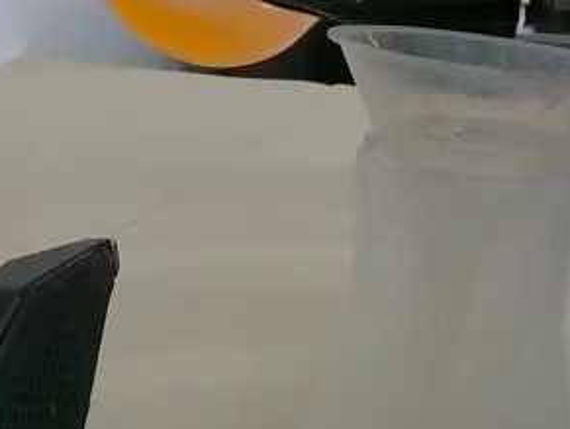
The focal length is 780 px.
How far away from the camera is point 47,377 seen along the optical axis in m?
0.08

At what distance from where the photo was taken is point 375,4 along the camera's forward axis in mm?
196

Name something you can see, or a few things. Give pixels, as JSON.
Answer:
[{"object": "orange liquid", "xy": [190, 16]}, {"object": "clear bottle", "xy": [451, 398]}, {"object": "translucent funnel", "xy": [484, 85]}]

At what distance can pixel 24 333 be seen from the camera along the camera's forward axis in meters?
0.07

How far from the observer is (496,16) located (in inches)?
7.67

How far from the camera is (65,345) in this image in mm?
84
